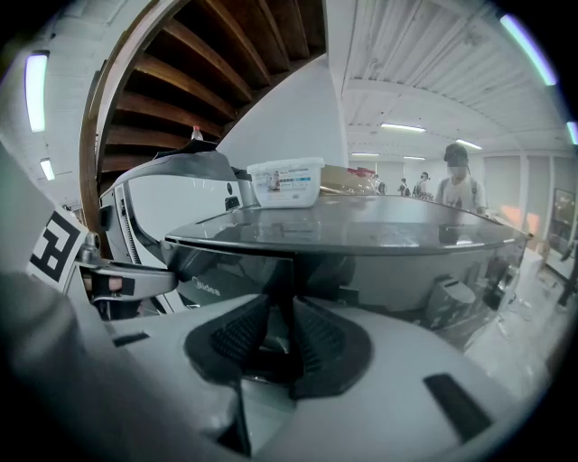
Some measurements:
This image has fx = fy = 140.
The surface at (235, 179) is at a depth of 62.2 centimetres.
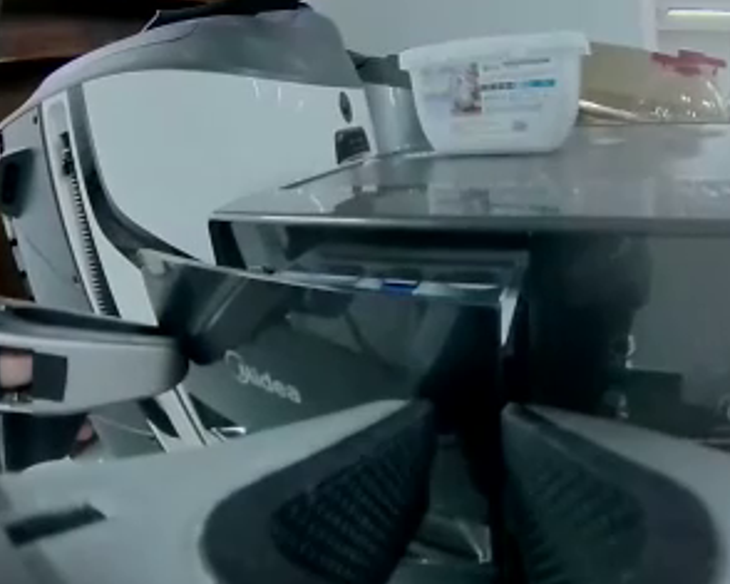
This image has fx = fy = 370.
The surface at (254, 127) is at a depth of 43.6 centimetres.
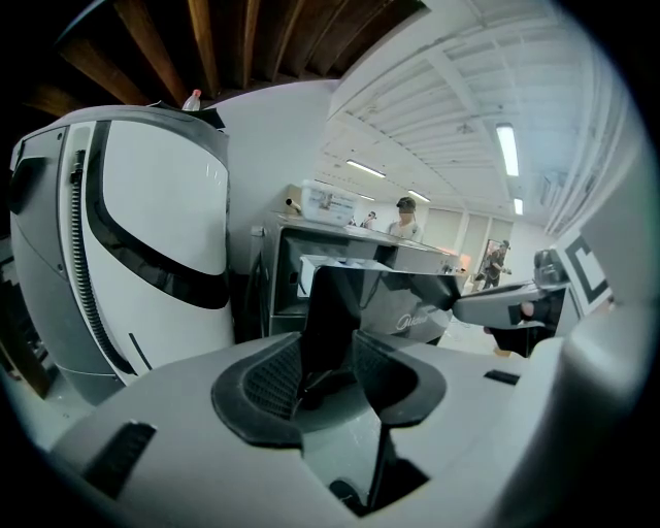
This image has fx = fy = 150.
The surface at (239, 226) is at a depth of 130.2 centimetres.
